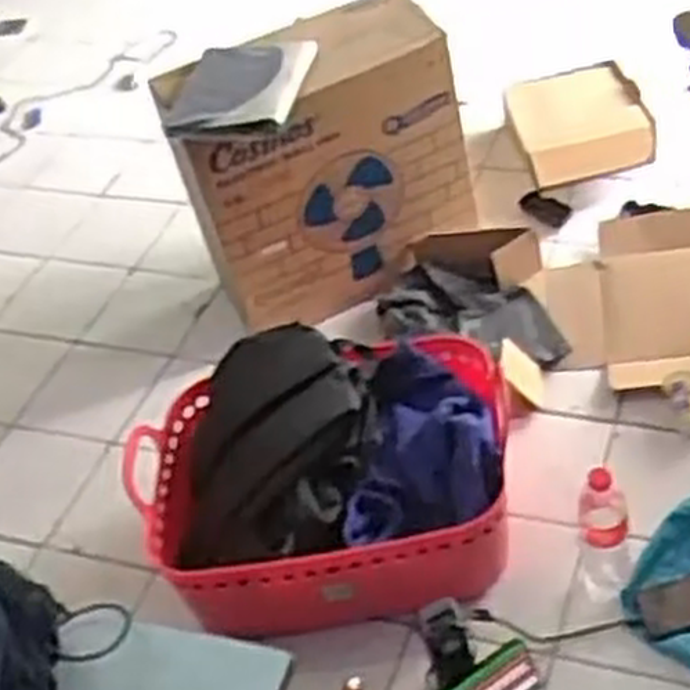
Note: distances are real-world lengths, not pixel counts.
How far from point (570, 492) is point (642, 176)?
2.404 feet

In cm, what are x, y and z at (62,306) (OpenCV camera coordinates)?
(-53.4, -8.1, 220.8)

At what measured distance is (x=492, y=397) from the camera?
1625 millimetres

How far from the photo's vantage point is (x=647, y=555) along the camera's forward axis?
1.521m

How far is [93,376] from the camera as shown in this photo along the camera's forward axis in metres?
2.005

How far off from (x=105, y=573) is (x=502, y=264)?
0.840m

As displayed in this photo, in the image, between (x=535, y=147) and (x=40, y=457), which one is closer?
(x=40, y=457)

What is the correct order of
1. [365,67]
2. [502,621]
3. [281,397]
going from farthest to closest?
[365,67] > [281,397] > [502,621]

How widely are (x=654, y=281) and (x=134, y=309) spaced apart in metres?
0.959

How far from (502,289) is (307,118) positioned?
1.607ft

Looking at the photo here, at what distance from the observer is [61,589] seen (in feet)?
5.546

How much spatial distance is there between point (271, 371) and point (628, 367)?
1.903 feet

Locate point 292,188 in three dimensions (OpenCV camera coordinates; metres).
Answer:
(-0.084, -0.257, 1.806)

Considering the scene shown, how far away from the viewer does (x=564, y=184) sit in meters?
2.096

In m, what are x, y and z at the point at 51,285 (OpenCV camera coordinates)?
(-0.568, -0.123, 2.256)

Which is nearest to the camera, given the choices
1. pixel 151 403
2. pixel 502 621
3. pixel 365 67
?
pixel 502 621

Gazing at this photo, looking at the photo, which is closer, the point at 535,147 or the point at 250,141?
the point at 250,141

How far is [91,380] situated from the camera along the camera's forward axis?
6.563 feet

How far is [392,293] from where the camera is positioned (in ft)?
6.484

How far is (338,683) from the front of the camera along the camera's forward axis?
4.952 feet

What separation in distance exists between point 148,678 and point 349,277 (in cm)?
95.8

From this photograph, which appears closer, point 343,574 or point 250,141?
point 343,574

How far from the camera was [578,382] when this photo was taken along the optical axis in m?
1.757
